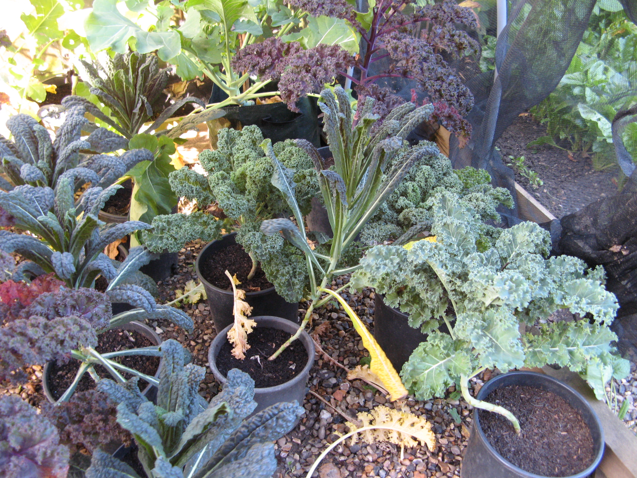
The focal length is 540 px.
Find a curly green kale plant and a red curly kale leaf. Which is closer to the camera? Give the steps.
Curly green kale plant: pixel (493, 304), depth ≈ 99.5 cm
Red curly kale leaf: pixel (294, 66), depth ≈ 139.3 cm
Depths: 99.5 < 139.3
Closer: curly green kale plant
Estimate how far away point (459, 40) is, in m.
1.43
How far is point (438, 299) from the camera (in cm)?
107.7
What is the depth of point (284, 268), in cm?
117.3
